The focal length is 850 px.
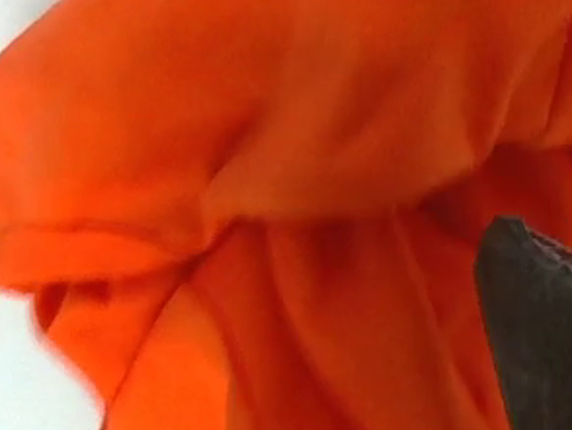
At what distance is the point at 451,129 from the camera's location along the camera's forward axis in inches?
6.89

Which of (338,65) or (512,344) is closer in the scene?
(512,344)

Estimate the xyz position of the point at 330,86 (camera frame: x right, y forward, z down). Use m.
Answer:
(0.009, 0.172, -0.027)

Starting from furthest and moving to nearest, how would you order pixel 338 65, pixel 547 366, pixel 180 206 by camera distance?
1. pixel 180 206
2. pixel 338 65
3. pixel 547 366

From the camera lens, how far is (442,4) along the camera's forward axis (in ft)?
0.541

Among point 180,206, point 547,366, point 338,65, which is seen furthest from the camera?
point 180,206

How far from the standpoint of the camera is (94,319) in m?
0.213

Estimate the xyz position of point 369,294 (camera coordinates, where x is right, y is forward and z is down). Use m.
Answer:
(0.017, 0.181, 0.016)

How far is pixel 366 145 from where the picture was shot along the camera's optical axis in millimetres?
176

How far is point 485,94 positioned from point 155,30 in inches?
2.78

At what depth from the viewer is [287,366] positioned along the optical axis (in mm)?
182

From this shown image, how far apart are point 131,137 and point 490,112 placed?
0.255 ft

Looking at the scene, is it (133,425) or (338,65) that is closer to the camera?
(338,65)

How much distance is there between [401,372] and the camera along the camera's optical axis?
0.177 m

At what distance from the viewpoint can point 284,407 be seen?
7.05 inches

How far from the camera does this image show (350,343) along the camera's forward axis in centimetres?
17.9

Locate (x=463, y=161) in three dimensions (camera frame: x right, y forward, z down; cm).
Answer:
(3.7, 17.8, -1.2)

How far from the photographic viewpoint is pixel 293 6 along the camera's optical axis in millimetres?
169

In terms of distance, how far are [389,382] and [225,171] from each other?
5.6 cm

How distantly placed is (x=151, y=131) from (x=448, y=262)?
71 millimetres

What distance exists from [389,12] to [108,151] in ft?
0.230

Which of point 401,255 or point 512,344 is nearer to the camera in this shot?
point 512,344
